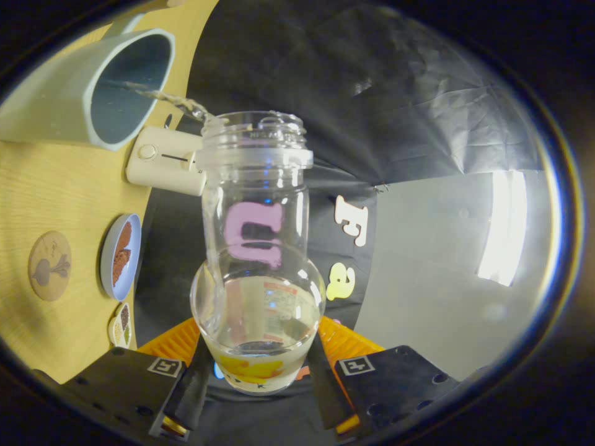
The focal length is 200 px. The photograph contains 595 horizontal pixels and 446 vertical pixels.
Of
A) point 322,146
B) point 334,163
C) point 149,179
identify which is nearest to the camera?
point 149,179

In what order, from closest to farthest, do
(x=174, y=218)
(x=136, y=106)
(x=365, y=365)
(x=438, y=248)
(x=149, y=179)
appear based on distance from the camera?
(x=365, y=365) → (x=136, y=106) → (x=149, y=179) → (x=174, y=218) → (x=438, y=248)

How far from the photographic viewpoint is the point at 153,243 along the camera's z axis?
2.138 ft

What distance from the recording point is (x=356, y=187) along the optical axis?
1510 millimetres

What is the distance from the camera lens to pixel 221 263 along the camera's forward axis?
7.4 cm

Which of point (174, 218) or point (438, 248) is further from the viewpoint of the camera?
point (438, 248)

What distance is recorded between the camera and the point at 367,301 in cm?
184.5

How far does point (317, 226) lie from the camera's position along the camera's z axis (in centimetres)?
118.5

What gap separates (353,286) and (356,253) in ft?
0.882

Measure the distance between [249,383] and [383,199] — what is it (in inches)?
80.47

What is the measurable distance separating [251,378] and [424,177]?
152.0cm

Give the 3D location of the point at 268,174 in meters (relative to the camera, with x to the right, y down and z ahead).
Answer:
(-0.009, -0.019, 0.067)

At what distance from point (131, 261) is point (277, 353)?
49.0 cm

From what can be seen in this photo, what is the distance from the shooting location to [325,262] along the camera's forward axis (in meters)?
1.175

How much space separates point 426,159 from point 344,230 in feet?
2.497

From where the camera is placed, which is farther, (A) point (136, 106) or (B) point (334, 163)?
(B) point (334, 163)

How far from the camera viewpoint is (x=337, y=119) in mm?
790

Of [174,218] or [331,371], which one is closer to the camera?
[331,371]

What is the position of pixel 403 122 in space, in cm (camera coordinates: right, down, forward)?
(48.6, -49.8, 69.8)

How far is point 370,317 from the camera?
5.877ft

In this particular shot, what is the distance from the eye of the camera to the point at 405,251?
1.736 metres

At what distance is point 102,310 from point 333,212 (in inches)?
50.26

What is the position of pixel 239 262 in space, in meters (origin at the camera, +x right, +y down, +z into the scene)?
(-0.021, 0.017, 0.073)
